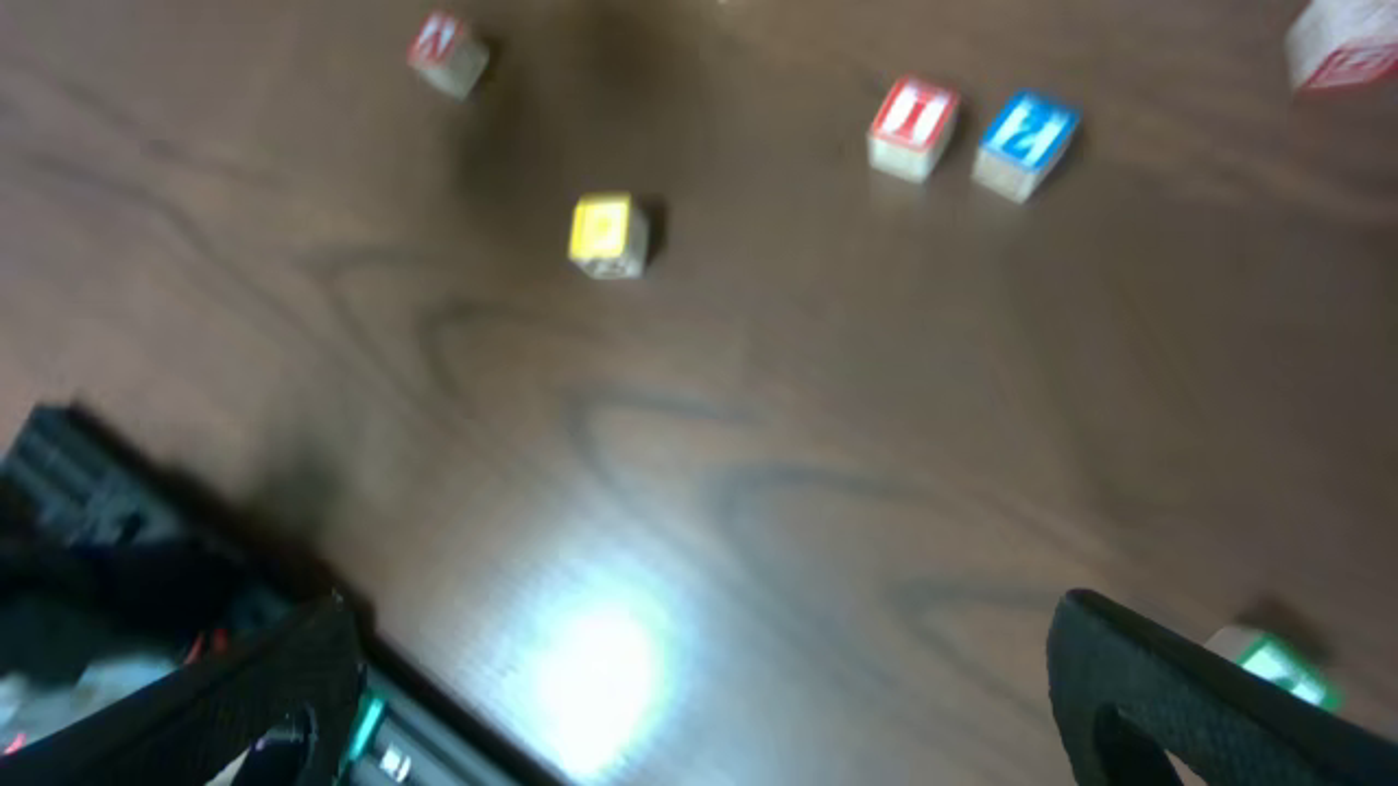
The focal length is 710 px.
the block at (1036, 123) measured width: 3.1 cm
